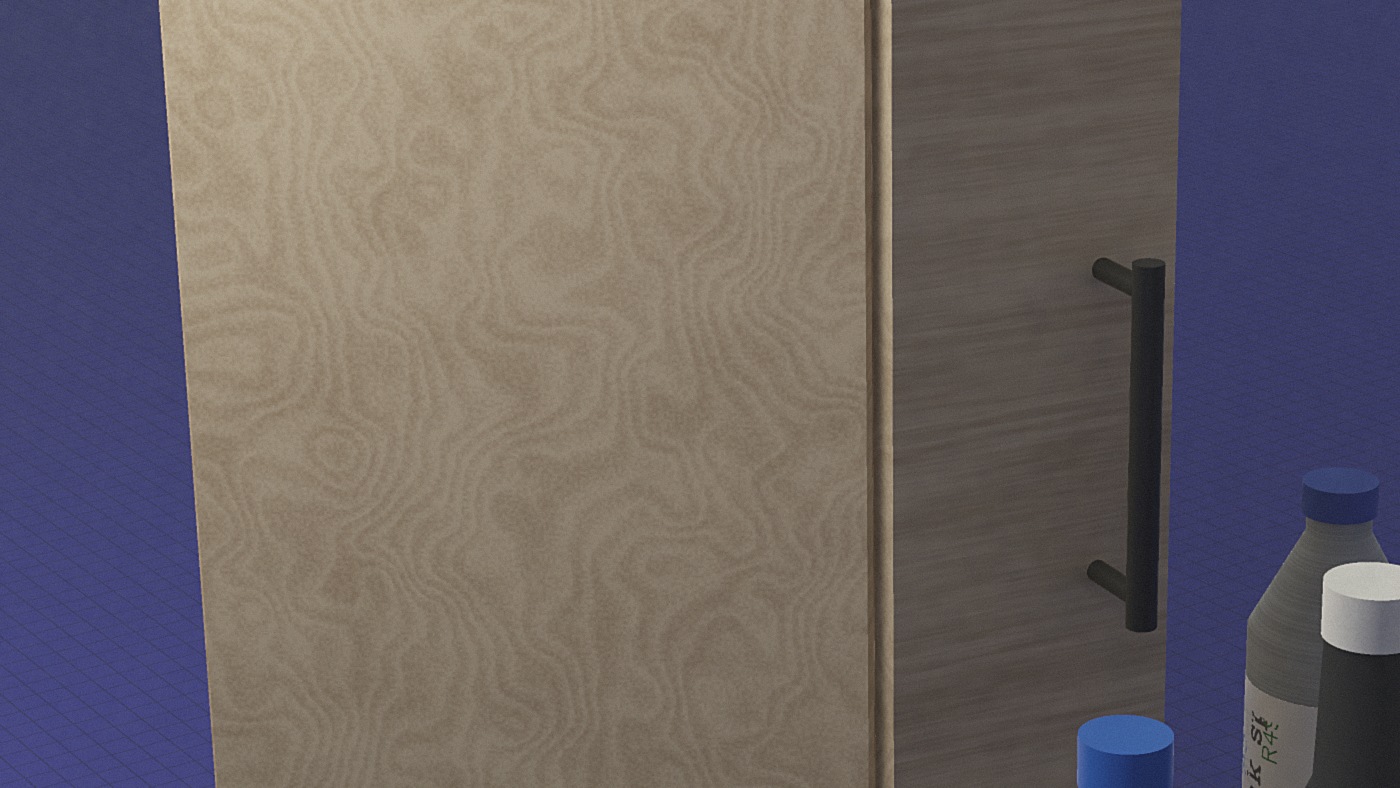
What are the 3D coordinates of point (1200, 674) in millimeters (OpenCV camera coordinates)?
(245, 137, 1719)

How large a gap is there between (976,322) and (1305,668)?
0.28 meters

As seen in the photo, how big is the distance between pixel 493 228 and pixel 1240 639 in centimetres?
69.8

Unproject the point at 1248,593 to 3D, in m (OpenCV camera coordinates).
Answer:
(0.283, 0.103, 1.816)

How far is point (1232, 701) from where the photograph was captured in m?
1.69

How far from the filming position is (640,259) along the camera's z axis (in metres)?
1.17

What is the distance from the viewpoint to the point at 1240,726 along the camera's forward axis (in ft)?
5.45

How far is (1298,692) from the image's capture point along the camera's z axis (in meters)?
1.38

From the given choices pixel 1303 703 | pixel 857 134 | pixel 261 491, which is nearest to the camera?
pixel 857 134

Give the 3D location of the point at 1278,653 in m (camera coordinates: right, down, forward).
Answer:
(0.228, 0.102, 1.383)

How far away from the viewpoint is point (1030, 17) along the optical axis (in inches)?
45.25

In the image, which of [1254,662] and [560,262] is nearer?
[560,262]

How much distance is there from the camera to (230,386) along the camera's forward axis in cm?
121.0

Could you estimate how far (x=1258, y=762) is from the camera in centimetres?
140.7

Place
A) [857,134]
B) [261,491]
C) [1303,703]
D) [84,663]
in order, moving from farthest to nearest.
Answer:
[84,663] → [1303,703] → [261,491] → [857,134]

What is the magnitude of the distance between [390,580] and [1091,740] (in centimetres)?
26.6

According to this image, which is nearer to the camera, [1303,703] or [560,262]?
[560,262]

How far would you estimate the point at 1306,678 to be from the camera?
1.38 metres

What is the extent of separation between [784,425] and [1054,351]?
0.10 metres

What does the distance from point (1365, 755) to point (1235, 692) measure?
2.191 ft

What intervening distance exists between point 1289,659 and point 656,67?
0.40m

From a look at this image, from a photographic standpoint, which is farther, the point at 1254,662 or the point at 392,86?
the point at 1254,662

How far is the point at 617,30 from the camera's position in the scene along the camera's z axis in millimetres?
1147
